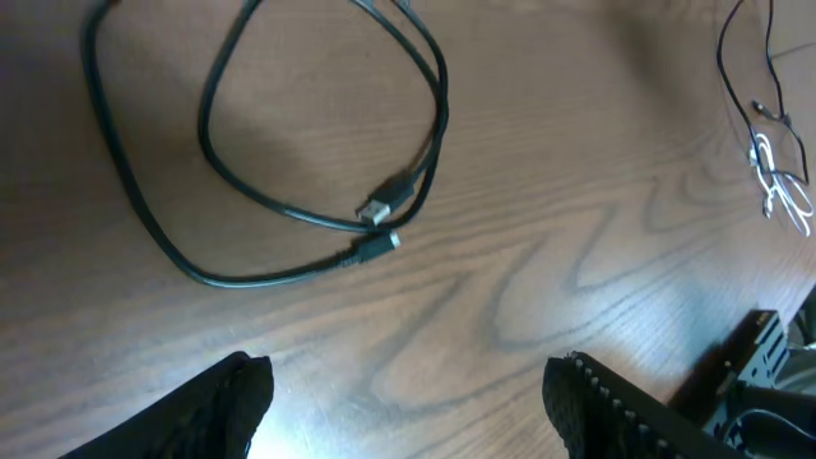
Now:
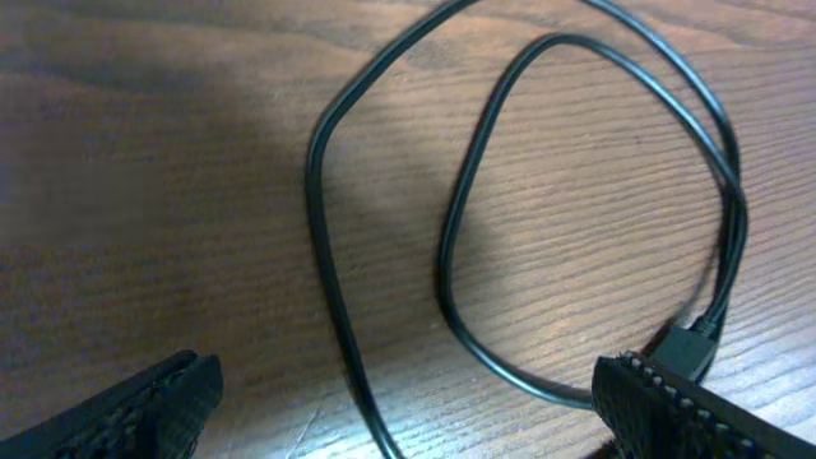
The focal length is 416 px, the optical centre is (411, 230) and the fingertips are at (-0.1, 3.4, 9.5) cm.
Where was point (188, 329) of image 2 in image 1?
out of view
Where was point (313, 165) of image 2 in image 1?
[86, 39]
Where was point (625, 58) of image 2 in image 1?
out of view
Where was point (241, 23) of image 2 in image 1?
out of view
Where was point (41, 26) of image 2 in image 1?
out of view
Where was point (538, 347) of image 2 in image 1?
[285, 184]
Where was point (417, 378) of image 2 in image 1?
[183, 195]
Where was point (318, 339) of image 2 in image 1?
[98, 161]
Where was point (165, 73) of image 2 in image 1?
out of view
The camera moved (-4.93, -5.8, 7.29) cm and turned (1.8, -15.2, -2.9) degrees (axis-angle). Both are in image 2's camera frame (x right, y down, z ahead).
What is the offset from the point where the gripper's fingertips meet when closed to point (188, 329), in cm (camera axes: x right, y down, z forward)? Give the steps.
Match in image 1: out of view, so can't triangulate
Estimated depth ≈ 10.6 cm
Right of the camera = (x − centre x) × depth ÷ focal length = (188 − 411) × 10.6 ÷ 416 = -5.7 cm
Down from the camera = (y − centre y) × depth ÷ focal length = (329 − 230) × 10.6 ÷ 416 = 2.5 cm
From the fingertips = (right, down, depth) − fingertips = (-5.7, 2.5, 10.6) − (-0.1, 3.4, 9.5) = (-5.6, -0.9, 1.1) cm
Between the fingers? no
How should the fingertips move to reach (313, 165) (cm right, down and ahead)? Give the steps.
Match in image 1: (86, 39)
Lens distortion: small
Without the rotation = (86, 39) rotated by (-1.8, 15.2, 2.9) degrees = (247, 69)
Shift in y = 69 − 165 = -96 px
Pixels from centre = 69 − 230 = -161 px
Depth = (focal length × move down − pixels from centre × move ahead) ÷ shift = (416 × (-5.8) − (-161) × 7.29) ÷ (-96) = (-2412.8 − (-1173.69)) ÷ (-96) = -1239.11 ÷ (-96) = 12.9 cm
Right of the camera = (x − centre x) × depth ÷ focal length = (313 − 411) × 12.9 ÷ 416 = -3.0 cm
Down from the camera = (y − centre y) × depth ÷ focal length = (165 − 230) × 12.9 ÷ 416 = -2.0 cm
From the fingertips = (right, down, depth) − fingertips = (-3.0, -2.0, 12.9) − (-0.1, 3.4, 9.5) = (-2.9, -5.4, 3.4) cm
Between the fingers? no
